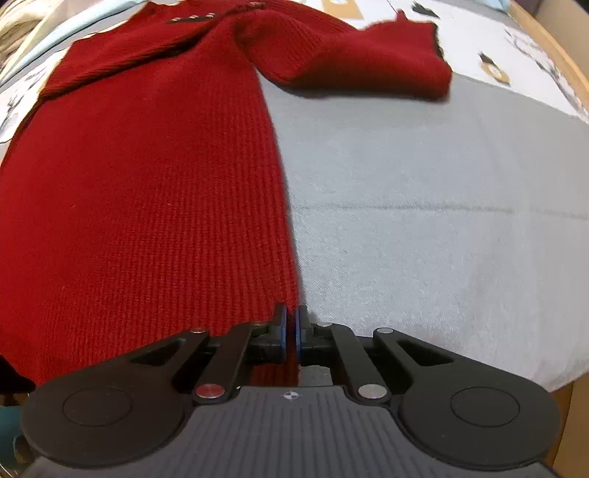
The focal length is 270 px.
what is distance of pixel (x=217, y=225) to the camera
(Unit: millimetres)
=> 190
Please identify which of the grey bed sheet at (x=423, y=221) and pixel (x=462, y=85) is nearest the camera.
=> grey bed sheet at (x=423, y=221)
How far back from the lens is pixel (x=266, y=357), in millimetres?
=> 92
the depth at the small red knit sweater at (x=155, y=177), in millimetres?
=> 209
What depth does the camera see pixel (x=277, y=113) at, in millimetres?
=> 241
